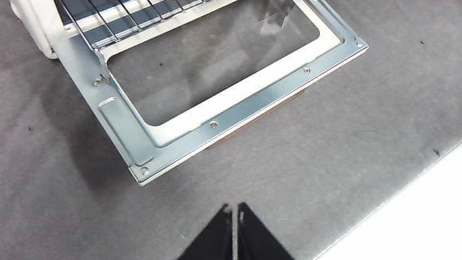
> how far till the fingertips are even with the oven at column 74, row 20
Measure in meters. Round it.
0.23 metres
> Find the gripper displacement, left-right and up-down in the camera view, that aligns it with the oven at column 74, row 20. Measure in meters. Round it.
0.15 metres left, 0.05 metres up
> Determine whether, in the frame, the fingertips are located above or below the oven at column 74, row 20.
below
